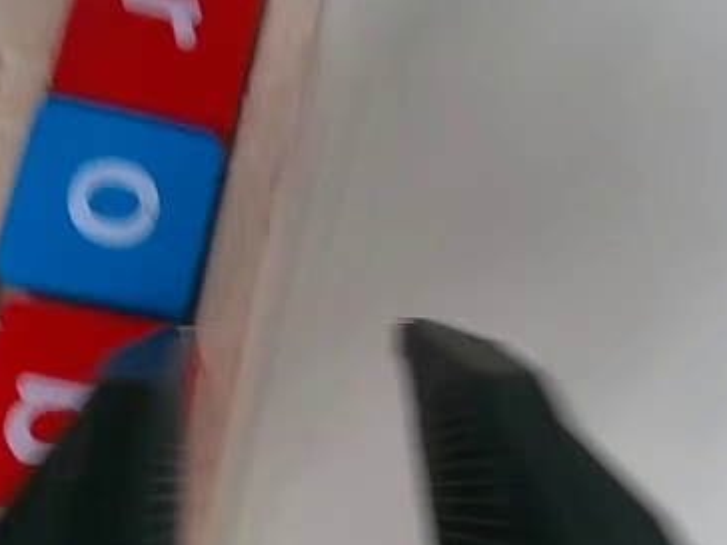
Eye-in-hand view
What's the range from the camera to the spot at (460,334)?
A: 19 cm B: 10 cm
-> B
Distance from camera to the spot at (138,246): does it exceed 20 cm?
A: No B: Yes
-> A
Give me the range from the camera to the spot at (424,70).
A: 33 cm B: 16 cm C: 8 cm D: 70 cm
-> B
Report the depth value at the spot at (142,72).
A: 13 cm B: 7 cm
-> A
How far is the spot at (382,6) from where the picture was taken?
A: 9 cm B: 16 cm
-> B
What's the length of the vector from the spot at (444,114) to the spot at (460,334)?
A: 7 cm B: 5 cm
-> A
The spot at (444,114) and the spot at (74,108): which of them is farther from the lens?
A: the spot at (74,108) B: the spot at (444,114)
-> B
